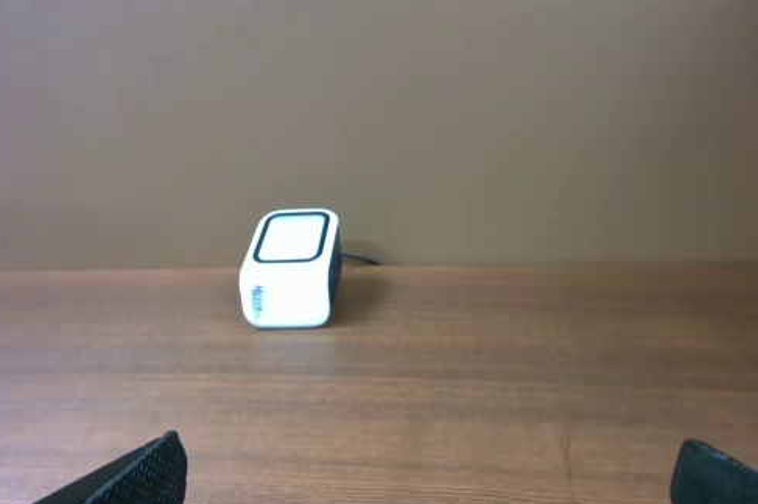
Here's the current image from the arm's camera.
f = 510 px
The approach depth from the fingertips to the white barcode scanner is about 380 mm.
